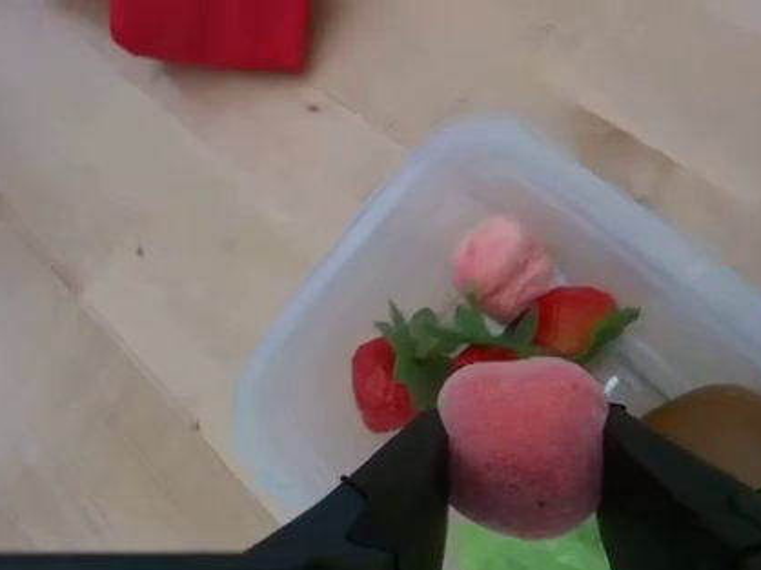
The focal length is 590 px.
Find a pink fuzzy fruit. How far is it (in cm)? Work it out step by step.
Position in the image: (521, 408)
Opposite edges: (523, 361), (523, 538)
Size in pixels = 538 - 361 = 177 px
True size ≈ 2.9 cm
Depth = focal length × true size / size in pixels = 590 × 2.9 / 177 = 9.7 cm
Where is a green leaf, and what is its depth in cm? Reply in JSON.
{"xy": [610, 328], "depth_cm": 18.0}
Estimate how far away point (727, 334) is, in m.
0.180
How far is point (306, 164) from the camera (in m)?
0.238
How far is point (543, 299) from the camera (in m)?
0.182
